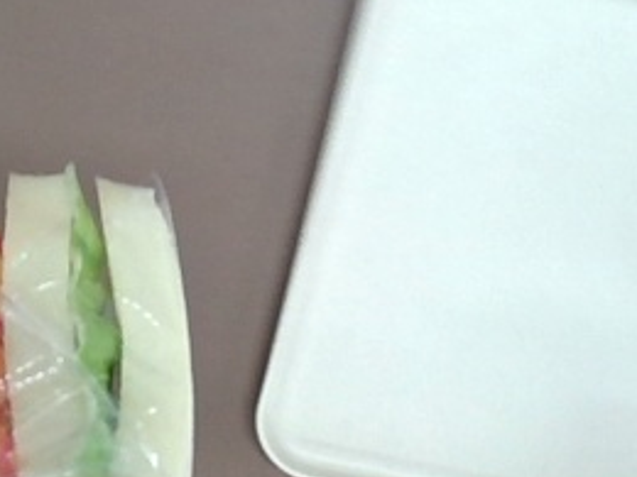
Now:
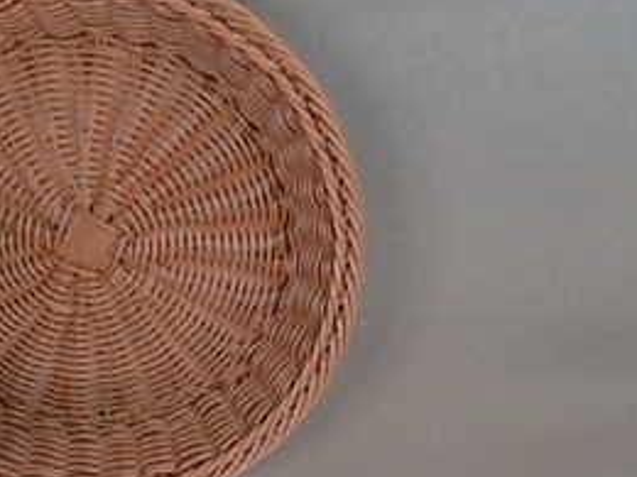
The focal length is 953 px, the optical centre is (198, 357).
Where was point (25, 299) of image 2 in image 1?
out of view
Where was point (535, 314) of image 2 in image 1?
hidden
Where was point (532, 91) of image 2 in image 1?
out of view
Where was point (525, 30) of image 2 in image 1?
out of view
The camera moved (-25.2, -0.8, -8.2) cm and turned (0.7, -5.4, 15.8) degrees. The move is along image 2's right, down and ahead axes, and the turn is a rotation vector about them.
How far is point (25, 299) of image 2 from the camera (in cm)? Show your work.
Match in image 1: out of view, so can't triangulate
Estimated depth: about 54.0 cm
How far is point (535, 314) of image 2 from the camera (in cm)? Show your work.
Match in image 1: hidden, so can't triangulate
Estimated depth: about 55.2 cm
